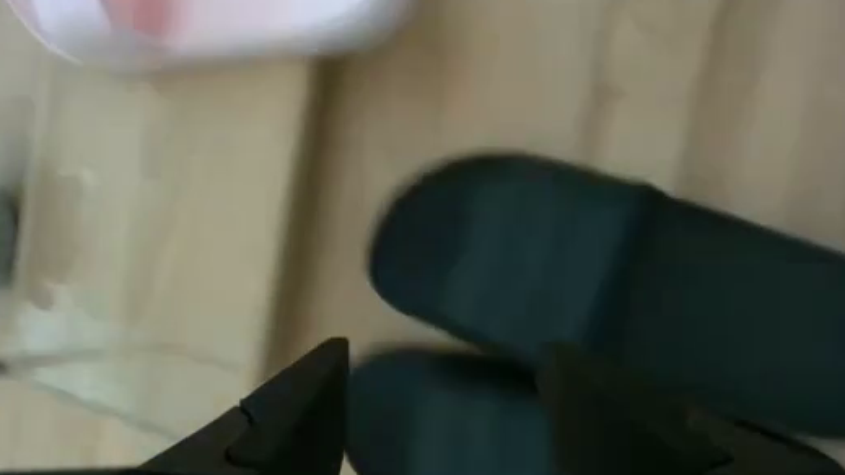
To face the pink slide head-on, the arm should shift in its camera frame up.
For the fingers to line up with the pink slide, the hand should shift 15.1 centimeters left.
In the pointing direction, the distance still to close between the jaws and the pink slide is 19.6 centimeters.
